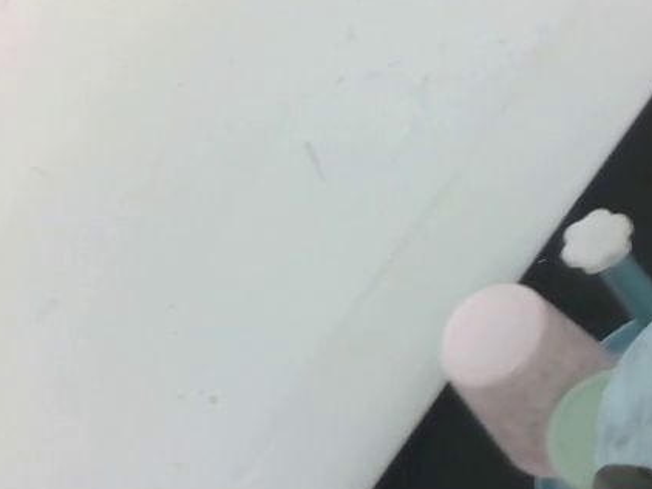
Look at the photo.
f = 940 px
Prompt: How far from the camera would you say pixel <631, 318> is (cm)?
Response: Its depth is about 60.9 cm.

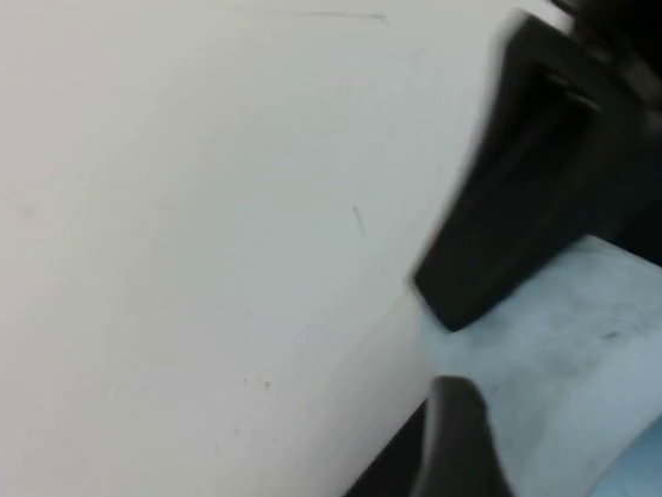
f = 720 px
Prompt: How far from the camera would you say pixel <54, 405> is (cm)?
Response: Its depth is about 48.9 cm.

